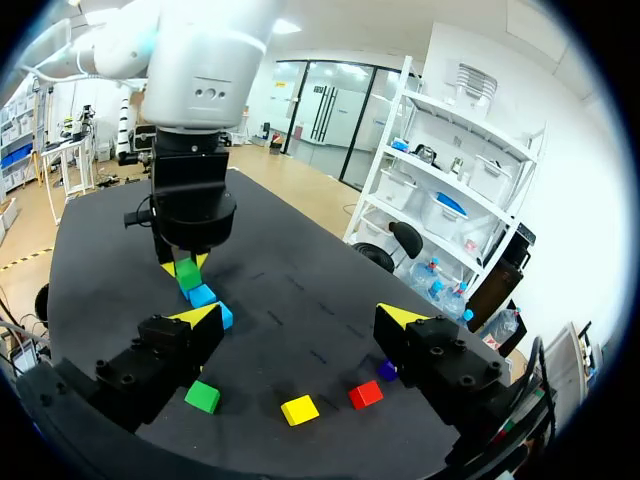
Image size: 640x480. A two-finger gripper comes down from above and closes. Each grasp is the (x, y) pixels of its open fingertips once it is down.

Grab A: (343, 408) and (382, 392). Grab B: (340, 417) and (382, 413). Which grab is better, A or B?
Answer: A

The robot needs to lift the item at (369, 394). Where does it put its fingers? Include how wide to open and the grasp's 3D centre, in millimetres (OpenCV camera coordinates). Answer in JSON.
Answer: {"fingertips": [[345, 389], [378, 402]], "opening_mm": 55, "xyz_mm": [76, 221, 215]}

